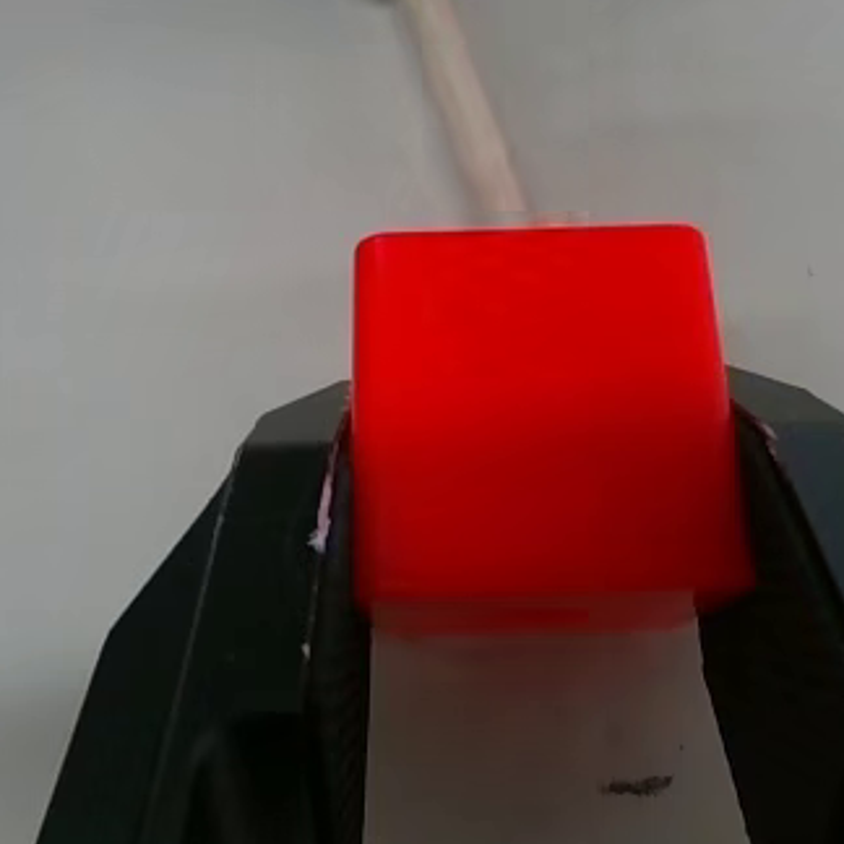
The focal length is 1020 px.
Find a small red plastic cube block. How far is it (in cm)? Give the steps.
Position in the image: (545, 480)
Opposite edges: (353, 436), (730, 423)
Apparent span = sqrt((730 - 353)^2 + (436 - 423)^2) = 377 px
True span: about 2.8 cm
Distance from the camera = focal length * true span / apparent span = 1020 * 2.8 / 377 = 7.6 cm
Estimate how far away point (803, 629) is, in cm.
6.5
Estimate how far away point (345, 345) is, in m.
0.106
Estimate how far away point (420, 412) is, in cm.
7.6
